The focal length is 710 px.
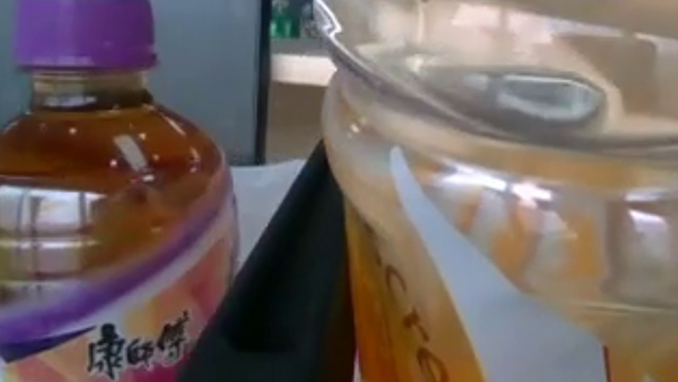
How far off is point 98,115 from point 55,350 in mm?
54

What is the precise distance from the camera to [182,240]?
0.570 feet

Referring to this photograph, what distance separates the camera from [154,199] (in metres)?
0.172

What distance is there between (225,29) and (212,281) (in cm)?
31.6

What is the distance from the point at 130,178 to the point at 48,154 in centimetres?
1.9

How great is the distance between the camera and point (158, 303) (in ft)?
0.565

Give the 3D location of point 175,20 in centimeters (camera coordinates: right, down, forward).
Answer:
(-10.4, -11.2, 48.3)

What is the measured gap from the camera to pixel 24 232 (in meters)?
0.169

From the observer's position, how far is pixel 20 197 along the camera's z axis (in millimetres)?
171

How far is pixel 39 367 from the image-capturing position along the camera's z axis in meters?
0.170

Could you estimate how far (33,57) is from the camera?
0.573 feet

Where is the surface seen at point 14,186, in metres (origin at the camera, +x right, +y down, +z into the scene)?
(-0.071, -0.001, 0.172)

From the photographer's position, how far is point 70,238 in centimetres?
16.7

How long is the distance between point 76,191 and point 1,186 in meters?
0.018

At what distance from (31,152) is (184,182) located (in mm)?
34

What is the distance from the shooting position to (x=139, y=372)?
0.175 meters

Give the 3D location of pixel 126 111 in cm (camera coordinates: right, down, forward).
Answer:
(-5.0, -1.9, 18.0)
